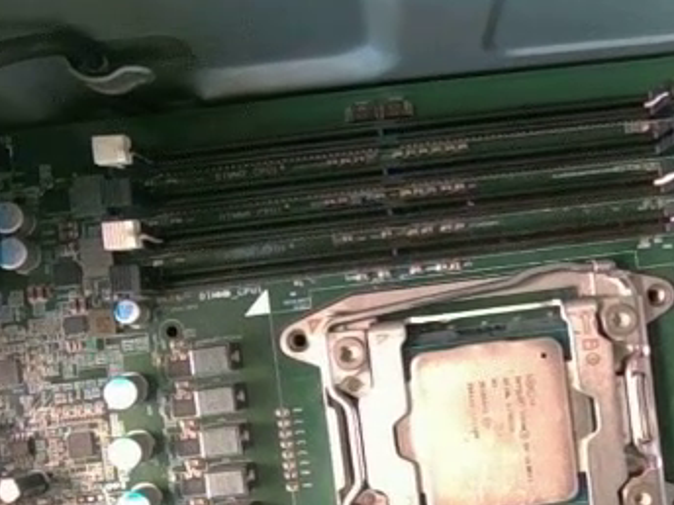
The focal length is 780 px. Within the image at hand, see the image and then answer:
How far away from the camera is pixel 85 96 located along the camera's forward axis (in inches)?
7.96

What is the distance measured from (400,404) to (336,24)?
91 mm

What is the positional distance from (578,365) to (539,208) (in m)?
0.04

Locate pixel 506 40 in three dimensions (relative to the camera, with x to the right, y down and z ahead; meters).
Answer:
(0.041, -0.051, 0.188)

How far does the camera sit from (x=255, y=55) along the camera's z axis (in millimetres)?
197

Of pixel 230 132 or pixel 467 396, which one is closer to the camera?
pixel 467 396

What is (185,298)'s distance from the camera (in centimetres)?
20.6

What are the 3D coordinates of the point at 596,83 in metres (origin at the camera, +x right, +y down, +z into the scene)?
(0.068, -0.044, 0.200)

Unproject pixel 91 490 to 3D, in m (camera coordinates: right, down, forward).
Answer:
(-0.063, 0.061, 0.203)

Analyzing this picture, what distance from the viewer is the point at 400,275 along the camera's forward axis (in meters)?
0.20

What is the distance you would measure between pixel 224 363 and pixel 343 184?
0.05m

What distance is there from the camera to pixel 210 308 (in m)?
0.20

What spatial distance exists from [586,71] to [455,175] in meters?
0.04

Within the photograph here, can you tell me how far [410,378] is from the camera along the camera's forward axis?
19.2 centimetres

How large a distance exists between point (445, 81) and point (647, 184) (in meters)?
0.06

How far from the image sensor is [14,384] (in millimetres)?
208

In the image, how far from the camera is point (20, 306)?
0.21m

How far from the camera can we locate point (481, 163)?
0.20 metres

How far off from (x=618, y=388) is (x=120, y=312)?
126mm
